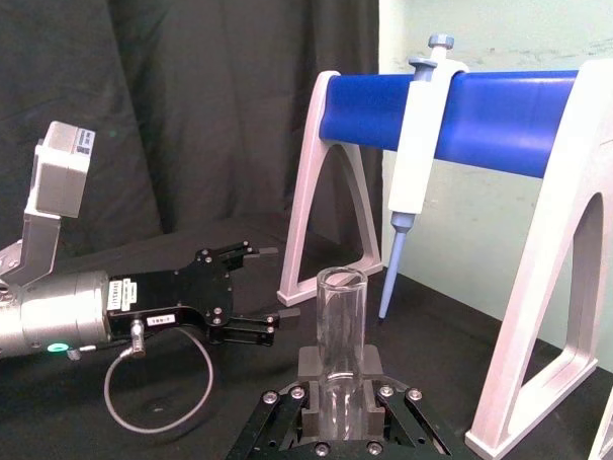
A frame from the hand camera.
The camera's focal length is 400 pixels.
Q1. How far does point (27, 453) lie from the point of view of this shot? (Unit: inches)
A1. 12.9 inches

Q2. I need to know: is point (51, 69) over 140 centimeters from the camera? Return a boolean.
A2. false

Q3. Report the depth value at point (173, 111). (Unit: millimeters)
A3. 690 millimeters

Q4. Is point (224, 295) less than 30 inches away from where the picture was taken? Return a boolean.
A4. true

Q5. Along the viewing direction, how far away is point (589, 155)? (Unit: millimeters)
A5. 237 millimeters

